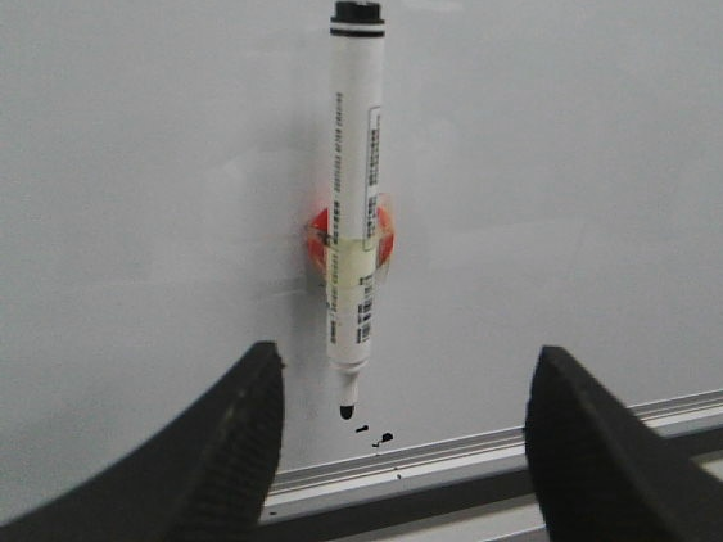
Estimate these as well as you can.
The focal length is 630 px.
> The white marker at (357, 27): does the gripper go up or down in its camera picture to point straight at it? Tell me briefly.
In the picture, up.
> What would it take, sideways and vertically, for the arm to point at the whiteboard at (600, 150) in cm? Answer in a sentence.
Move 7.4 centimetres right and 0.8 centimetres up to align with the whiteboard.
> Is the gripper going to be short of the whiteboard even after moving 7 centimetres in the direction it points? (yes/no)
Yes.
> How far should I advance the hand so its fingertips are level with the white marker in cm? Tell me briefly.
The white marker: 7.9 centimetres.
